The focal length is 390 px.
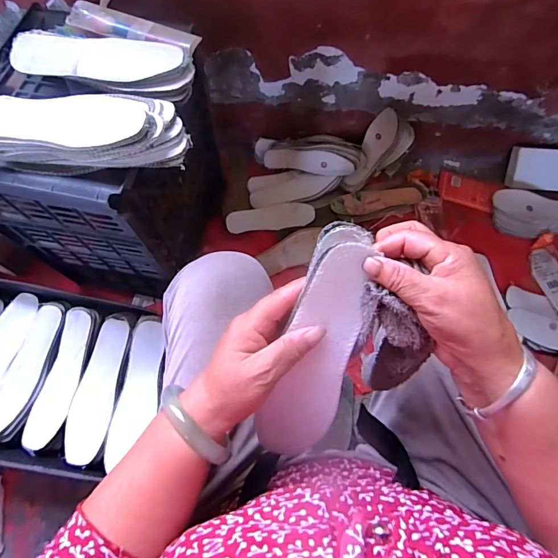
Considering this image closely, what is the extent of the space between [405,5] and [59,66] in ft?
1.875

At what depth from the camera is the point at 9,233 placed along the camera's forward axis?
64.0cm

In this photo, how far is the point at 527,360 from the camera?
10.98 inches

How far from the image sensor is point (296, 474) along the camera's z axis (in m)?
0.398

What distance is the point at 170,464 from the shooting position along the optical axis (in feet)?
1.019

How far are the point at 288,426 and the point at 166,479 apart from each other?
0.112 m

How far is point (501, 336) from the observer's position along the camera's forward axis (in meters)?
0.269

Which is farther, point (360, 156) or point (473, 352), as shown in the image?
point (360, 156)

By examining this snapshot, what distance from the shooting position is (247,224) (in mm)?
922

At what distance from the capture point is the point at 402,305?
293 millimetres

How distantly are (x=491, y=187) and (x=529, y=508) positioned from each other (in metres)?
0.886

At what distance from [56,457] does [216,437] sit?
48.8 centimetres

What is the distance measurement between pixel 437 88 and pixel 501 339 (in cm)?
72.9

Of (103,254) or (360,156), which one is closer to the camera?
(103,254)

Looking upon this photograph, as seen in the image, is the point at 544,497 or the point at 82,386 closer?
the point at 544,497

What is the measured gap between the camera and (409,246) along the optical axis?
29.8cm

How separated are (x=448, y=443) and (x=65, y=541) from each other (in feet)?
1.104

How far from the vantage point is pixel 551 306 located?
89.6 cm

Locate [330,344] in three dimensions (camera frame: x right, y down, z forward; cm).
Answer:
(4.1, 4.9, 33.1)

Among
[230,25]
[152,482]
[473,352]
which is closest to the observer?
[473,352]

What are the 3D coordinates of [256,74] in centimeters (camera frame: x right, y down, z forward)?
(-4.8, -44.8, 78.5)

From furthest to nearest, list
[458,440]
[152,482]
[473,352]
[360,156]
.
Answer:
[360,156] → [458,440] → [152,482] → [473,352]

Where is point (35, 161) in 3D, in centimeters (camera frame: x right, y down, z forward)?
(-30.1, -14.8, 45.7)
